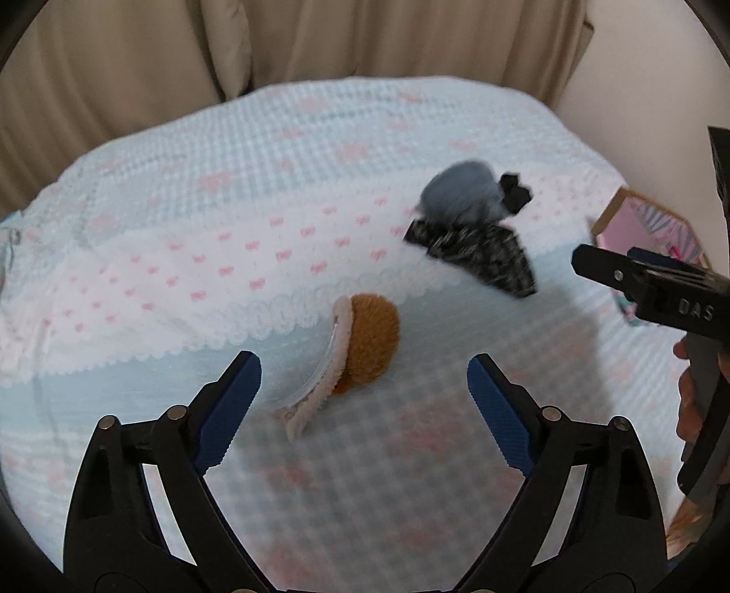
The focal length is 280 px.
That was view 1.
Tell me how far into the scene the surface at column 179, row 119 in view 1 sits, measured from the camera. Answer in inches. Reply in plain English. I'd say 18.7 inches.
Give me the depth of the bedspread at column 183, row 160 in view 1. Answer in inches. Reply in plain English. Roughly 14.6 inches.
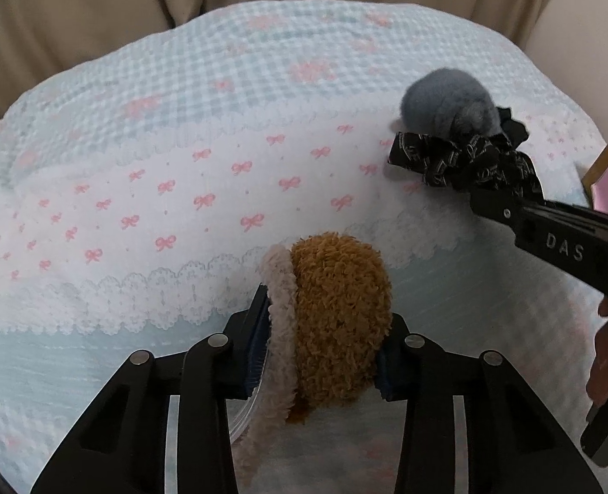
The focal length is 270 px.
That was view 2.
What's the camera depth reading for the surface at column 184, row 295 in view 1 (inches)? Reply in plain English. 9.8 inches, roughly.
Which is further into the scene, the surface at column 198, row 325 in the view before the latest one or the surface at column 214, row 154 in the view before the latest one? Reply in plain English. The farther one is the surface at column 214, row 154 in the view before the latest one.
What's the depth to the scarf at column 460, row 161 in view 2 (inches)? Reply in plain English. The camera is 5.0 inches from the scarf at column 460, row 161 in view 2.
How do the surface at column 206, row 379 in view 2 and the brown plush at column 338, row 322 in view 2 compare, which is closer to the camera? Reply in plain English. That's the surface at column 206, row 379 in view 2.
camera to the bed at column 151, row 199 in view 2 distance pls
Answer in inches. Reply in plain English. Close to 7.2 inches.
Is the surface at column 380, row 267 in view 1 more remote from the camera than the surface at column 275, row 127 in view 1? No
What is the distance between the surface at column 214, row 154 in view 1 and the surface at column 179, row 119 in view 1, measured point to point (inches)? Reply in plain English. Estimated: 11.1 inches.
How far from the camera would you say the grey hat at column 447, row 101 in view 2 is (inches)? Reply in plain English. It's about 5.2 inches away.
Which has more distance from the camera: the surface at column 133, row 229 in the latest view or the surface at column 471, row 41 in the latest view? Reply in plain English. The more distant is the surface at column 471, row 41 in the latest view.
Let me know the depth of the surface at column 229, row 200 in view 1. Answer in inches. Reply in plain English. It's 12.7 inches away.
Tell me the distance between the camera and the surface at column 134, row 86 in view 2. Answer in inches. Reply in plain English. Somewhere near 10.1 inches.
